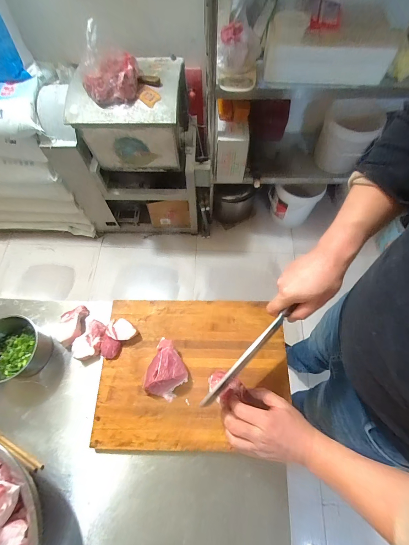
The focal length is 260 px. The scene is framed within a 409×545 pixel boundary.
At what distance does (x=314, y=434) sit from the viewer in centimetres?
41.6

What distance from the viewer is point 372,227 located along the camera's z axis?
14.66 inches

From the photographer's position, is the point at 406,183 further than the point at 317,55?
No

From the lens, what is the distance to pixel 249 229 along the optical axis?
1.711 metres

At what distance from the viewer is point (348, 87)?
923 millimetres

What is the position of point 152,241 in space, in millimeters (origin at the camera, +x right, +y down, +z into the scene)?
(-328, -197, 1650)

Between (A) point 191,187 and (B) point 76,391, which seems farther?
(A) point 191,187

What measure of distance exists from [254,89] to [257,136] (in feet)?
1.497

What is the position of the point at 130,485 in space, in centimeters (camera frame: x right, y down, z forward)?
(-14.3, 41.1, 49.9)

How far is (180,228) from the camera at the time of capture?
5.332ft

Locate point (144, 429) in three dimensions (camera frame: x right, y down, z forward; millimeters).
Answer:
(-119, 310, 513)

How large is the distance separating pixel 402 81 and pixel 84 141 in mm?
1209

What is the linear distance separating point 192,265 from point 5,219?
1.090 m

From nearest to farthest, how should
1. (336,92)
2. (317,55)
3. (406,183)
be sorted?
(406,183)
(317,55)
(336,92)

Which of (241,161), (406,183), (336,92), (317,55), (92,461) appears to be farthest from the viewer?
(241,161)

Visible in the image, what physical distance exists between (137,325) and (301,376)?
3.638 ft

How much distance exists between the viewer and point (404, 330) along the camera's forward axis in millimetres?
265

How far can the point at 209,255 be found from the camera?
168.2 centimetres

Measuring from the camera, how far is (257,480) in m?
0.492

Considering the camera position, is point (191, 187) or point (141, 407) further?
point (191, 187)

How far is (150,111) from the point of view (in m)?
0.906

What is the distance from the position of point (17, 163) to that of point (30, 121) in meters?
0.263

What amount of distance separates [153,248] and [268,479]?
4.298 feet
